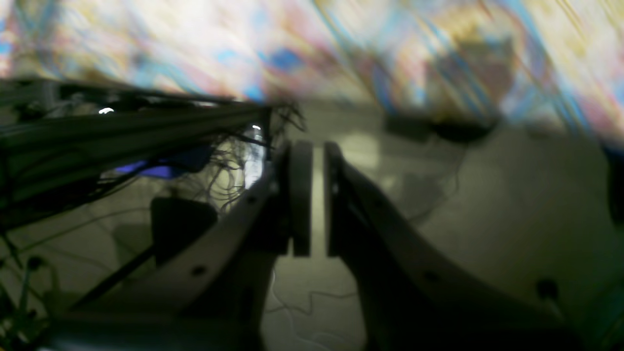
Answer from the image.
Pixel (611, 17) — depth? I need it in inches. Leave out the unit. 5.5
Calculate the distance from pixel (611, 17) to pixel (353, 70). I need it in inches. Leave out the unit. 5.5
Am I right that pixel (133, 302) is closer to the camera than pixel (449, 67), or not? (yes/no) Yes.
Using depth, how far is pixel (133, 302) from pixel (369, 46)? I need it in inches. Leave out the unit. 6.6
